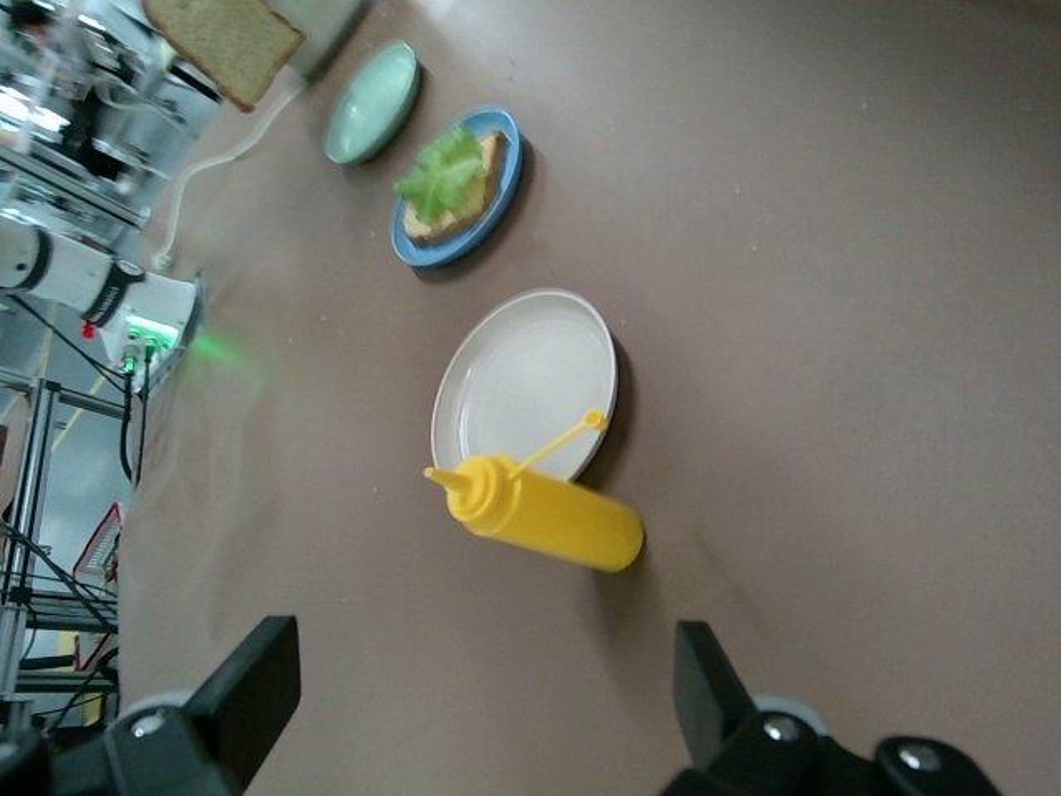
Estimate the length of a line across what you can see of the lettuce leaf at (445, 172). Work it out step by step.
Physical span ~ 10.2 cm
Opposite edges: (413, 205), (477, 141)
Apparent span = sqrt((477 - 413)**2 + (205 - 141)**2) = 91 px
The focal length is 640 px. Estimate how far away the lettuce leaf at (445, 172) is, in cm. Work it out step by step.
Depth = focal length * physical span / apparent span = 640 * 10.2 / 91 = 71.7 cm
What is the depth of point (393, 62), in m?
0.97
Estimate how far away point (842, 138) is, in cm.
45.3
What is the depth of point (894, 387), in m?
0.37
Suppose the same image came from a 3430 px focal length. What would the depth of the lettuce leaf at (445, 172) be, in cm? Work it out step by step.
Depth = focal length * physical span / apparent span = 3430 * 10.2 / 91 = 384.5 cm
